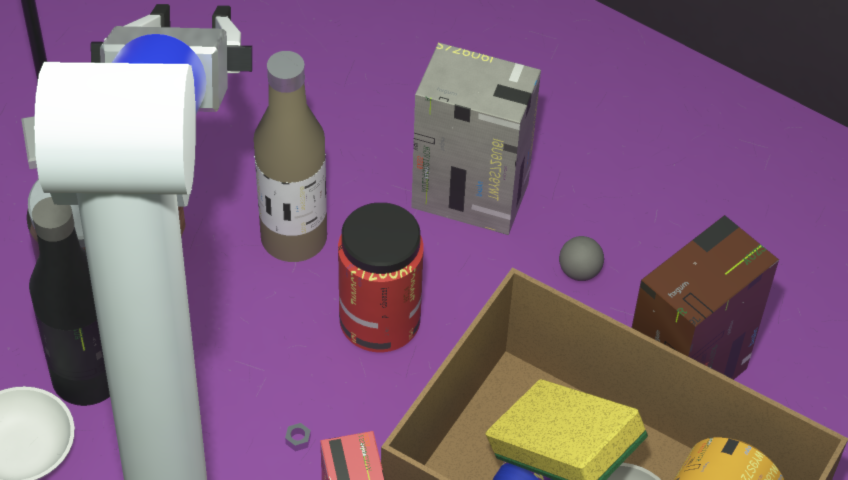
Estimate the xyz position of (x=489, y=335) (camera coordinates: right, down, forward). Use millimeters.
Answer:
(54, 79, 1607)

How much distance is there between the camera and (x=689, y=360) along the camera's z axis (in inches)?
60.63

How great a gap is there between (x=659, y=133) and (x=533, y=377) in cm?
30.3

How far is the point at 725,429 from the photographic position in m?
1.579

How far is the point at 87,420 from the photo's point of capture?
1632 mm

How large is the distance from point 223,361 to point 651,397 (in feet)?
1.202

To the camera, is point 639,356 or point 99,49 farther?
point 639,356

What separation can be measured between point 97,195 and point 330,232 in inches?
27.86

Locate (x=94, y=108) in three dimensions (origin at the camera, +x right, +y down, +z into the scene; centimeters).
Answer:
(-17.2, -6.9, 101.6)

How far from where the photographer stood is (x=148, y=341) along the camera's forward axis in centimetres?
115.0

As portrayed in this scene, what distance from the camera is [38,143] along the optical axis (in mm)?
1015

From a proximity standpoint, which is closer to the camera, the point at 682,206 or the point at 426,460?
the point at 426,460

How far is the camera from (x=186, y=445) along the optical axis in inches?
49.02

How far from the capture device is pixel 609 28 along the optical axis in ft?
6.266

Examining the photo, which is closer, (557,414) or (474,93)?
(557,414)

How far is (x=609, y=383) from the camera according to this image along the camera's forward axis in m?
1.625

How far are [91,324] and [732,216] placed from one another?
597 mm
